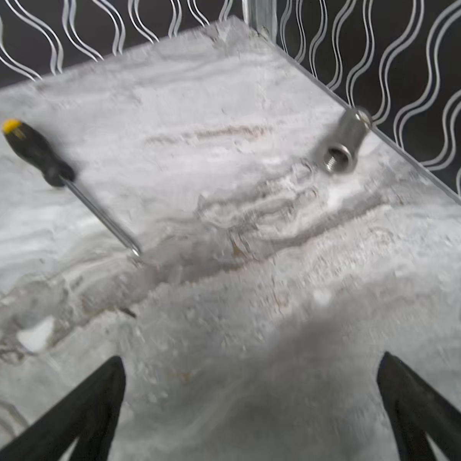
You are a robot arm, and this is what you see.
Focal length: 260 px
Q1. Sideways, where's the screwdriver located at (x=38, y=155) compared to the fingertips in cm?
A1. 19.7 cm to the left

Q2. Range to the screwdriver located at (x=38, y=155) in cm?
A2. approx. 23.1 cm

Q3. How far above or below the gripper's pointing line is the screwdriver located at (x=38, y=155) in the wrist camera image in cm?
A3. 3.8 cm up

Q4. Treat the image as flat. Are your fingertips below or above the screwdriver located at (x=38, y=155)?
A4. below

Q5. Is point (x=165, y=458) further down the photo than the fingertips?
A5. yes

